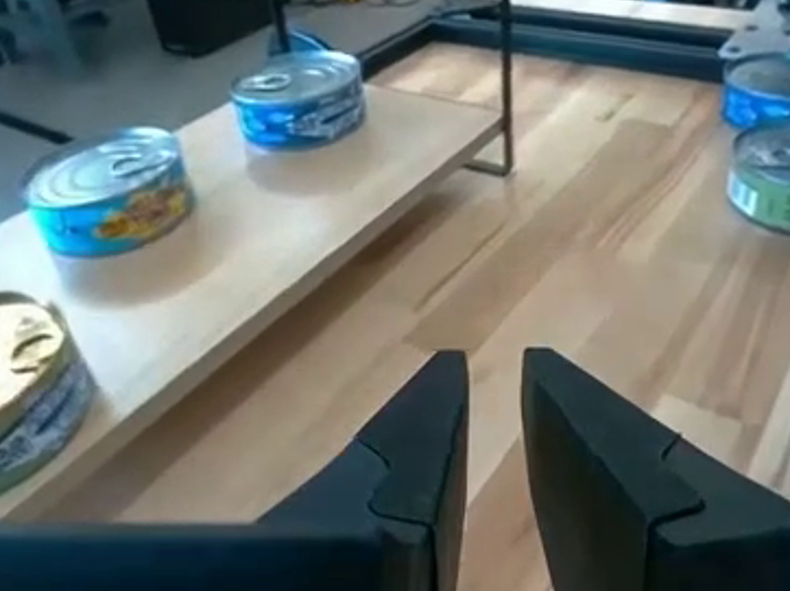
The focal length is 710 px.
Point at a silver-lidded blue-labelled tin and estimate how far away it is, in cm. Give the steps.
Position in the image: (297, 101)
Endpoints: (235, 107), (363, 94)
Span in pixels = √((363 - 235)² + (107 - 94)²) = 129 px
Real span ≈ 8.1 cm
Depth = focal length · real span / span in pixels = 710 · 8.1 / 129 = 44.6 cm
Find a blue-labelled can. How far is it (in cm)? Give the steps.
Position in the image: (110, 193)
Endpoints: (34, 215), (185, 172)
Span in pixels = √((185 - 34)² + (215 - 172)²) = 157 px
Real span ≈ 7.7 cm
Depth = focal length · real span / span in pixels = 710 · 7.7 / 157 = 34.8 cm
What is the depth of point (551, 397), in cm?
8.7
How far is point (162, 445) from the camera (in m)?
0.320
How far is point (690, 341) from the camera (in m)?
0.343
